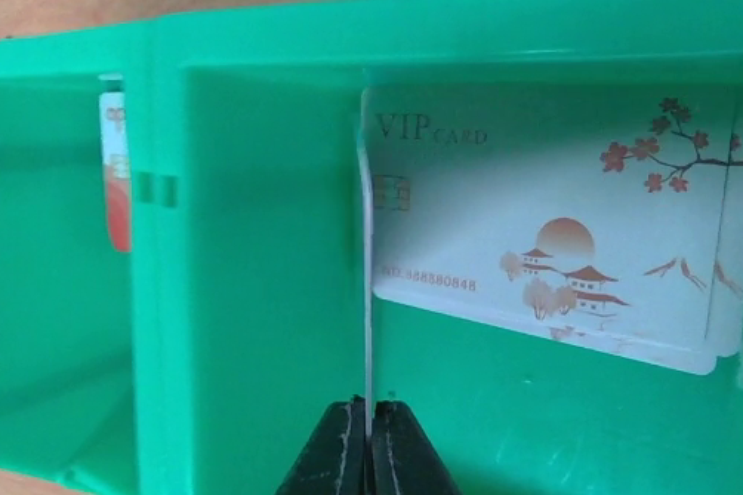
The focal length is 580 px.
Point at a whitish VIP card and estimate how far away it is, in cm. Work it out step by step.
Pixel: (561, 230)
Edges: (555, 339), (559, 89)
Apparent span = √((559 - 555)² + (339 - 89)²) = 250 px
Real span ≈ 5.7 cm
Depth = focal length · real span / apparent span = 580 · 5.7 / 250 = 13.2 cm
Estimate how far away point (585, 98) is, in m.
0.124
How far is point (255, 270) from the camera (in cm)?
13.4
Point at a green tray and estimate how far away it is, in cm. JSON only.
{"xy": [252, 319], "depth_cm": 13.6}
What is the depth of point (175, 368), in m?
0.125
